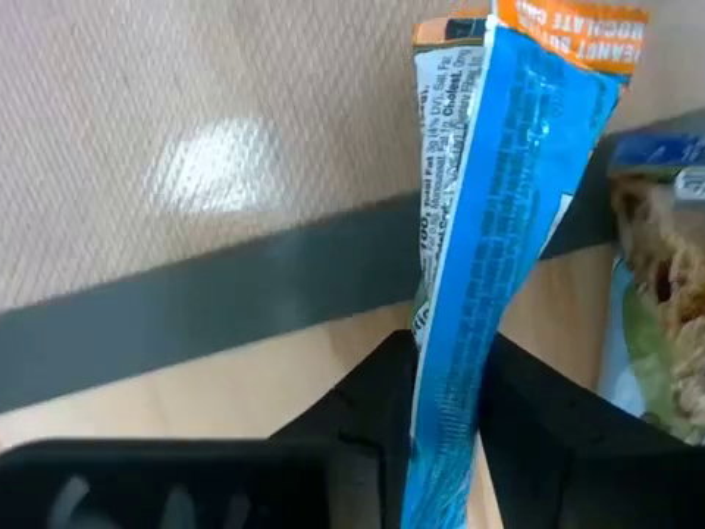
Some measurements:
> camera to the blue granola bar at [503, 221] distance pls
roughly 82 mm
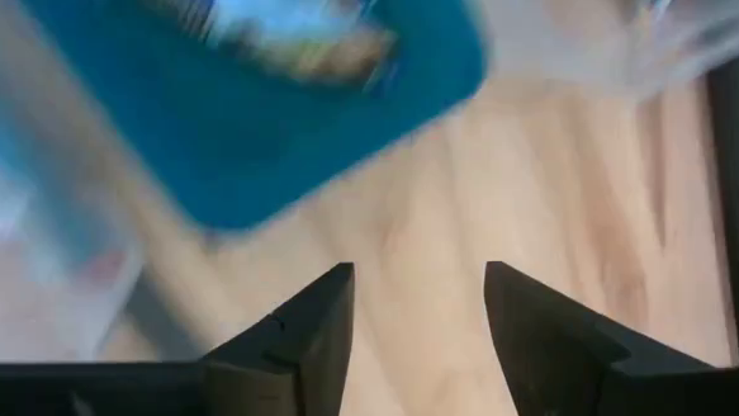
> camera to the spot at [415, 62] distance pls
roughly 185 mm
